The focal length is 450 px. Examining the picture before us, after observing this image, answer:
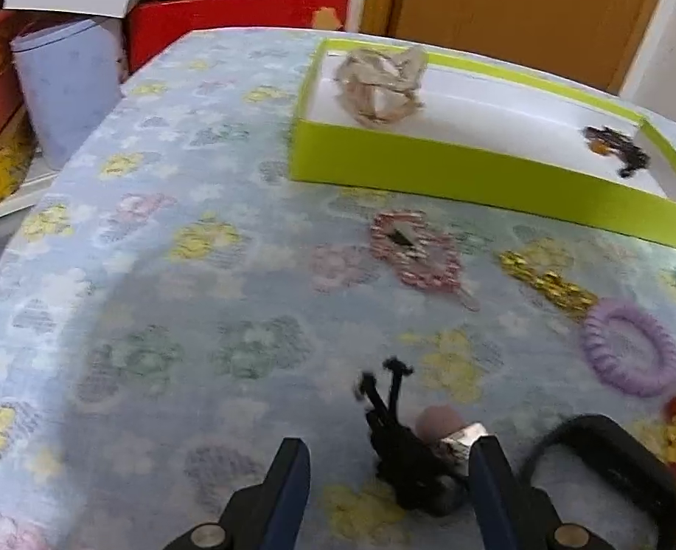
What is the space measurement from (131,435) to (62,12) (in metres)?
0.72

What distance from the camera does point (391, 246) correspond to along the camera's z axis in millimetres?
195

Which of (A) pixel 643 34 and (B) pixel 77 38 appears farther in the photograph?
(A) pixel 643 34

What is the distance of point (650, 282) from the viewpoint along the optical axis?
205 millimetres

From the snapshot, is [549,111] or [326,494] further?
[549,111]

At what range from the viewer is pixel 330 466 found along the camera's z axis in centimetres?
12.6

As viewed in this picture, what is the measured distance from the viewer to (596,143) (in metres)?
0.30

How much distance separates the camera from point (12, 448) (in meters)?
0.12

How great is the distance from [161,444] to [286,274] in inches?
3.21

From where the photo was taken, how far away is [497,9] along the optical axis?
930mm

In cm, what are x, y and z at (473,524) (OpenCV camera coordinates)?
(3.9, 7.3, 11.5)

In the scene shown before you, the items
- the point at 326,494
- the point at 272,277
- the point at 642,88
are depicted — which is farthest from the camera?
the point at 642,88

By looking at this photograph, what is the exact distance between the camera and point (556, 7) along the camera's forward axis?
0.95 metres

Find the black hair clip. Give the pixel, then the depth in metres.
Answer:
[409,466], 0.120 metres

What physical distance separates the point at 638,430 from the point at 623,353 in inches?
1.51

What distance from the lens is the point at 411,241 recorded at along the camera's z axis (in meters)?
0.20

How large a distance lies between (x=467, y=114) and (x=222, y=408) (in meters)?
0.27

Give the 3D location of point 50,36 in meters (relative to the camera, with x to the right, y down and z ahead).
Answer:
(-0.436, -0.368, 0.511)
